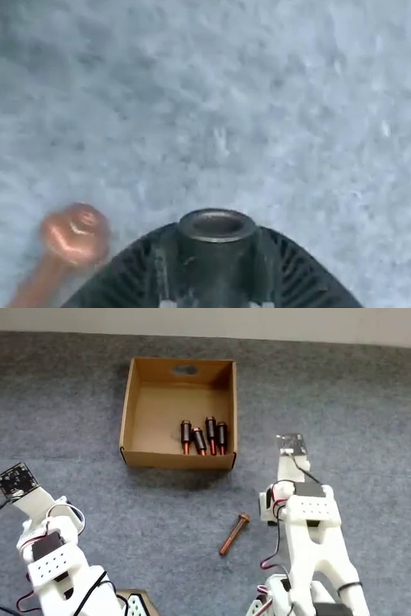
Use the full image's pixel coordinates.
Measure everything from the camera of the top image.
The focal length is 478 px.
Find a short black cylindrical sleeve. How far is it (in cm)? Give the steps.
Pixel: (213, 307)
Edge pixels: (177, 288), (250, 290)
Apparent span = sqrt((250 - 177)^2 + (290 - 288)^2) = 73 px
Physical span ≈ 1.8 cm
Distance from the camera = focal length * physical span / apparent span = 478 * 1.8 / 73 = 11.8 cm
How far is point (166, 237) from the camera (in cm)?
11.8
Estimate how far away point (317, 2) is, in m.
0.133
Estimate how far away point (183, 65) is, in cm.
13.5
